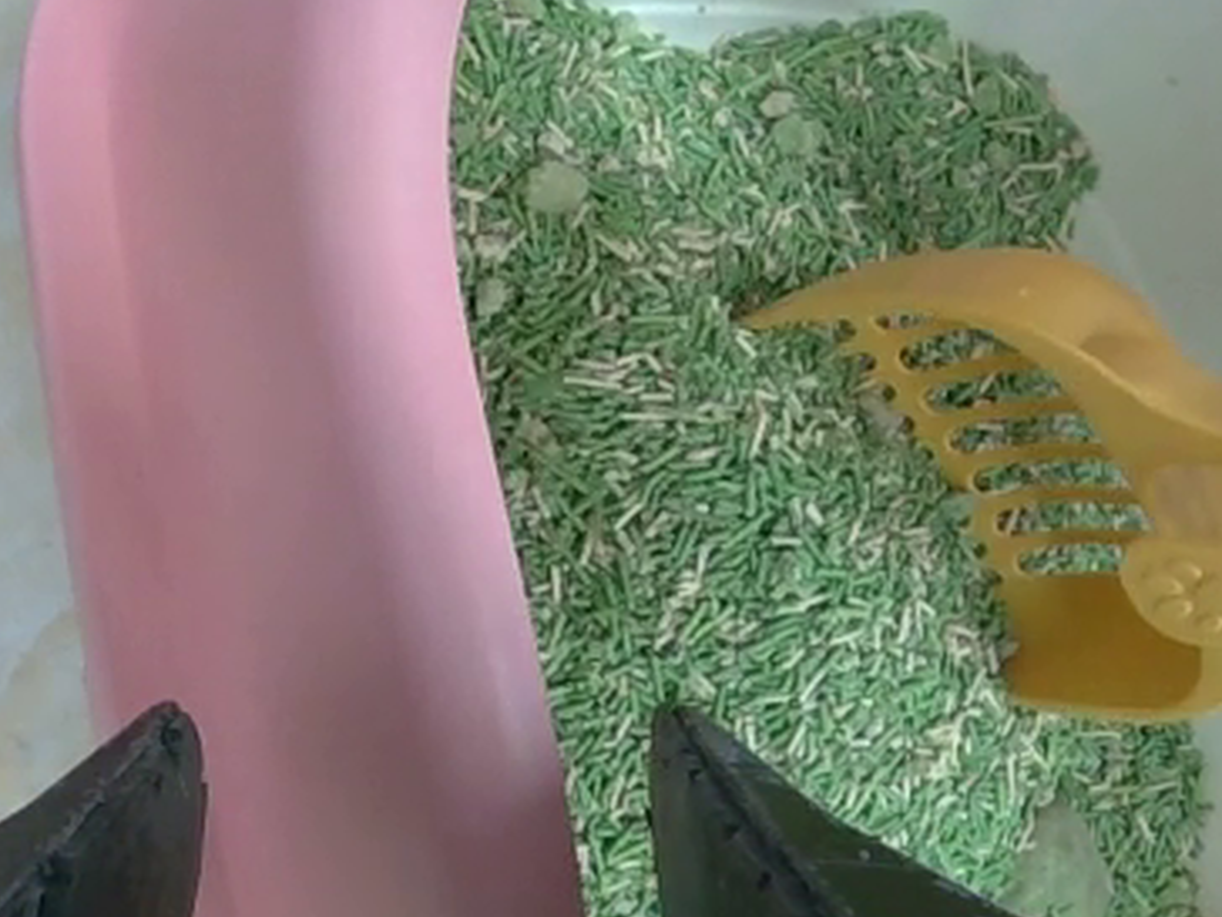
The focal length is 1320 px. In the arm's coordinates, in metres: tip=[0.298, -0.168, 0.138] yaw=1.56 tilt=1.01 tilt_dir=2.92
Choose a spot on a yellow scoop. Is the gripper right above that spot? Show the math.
Yellow scoop: pixel (1153, 562)
Where the gripper would land: (428, 741)
Error right in the image ~ 0.117 m
Error up in the image ~ 0.025 m
Image right, in the arm's axes = (cos(yaw), sin(yaw)) = (cos(1.56), sin(1.56)) = (0.011, 1.000)
Image up, in the arm's axes = (-sin(yaw), cos(yaw)) = (-1.000, 0.011)
Move = error right * image right + error up * image up = 0.117 * (0.011, 1.000) + 0.025 * (-1.000, 0.011) = (-0.024, 0.117) m
New position = tip + move = (0.298, -0.168) + (-0.024, 0.117) = (0.274, -0.051) m
Length of the move = sqrt((-0.024)**2 + 0.117**2) = 0.119 m
Lined up (within 0.02 m)? 0.119 >= 0.02, so no
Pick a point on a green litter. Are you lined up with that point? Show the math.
Green litter: pixel (743, 545)
Where the gripper would land: (428, 741)
Error right in the image ~ 0.097 m
Error up in the image ~ 0.037 m
Image right, in the arm's axes = (cos(yaw), sin(yaw)) = (cos(1.56), sin(1.56)) = (0.011, 1.000)
Image up, in the arm's axes = (-sin(yaw), cos(yaw)) = (-1.000, 0.011)
Move = error right * image right + error up * image up = 0.097 * (0.011, 1.000) + 0.037 * (-1.000, 0.011) = (-0.036, 0.097) m
New position = tip + move = (0.298, -0.168) + (-0.036, 0.097) = (0.262, -0.071) m
Length of the move = sqrt((-0.036)**2 + 0.097**2) = 0.103 m
Lined up (within 0.02 m)? 0.103 >= 0.02, so no
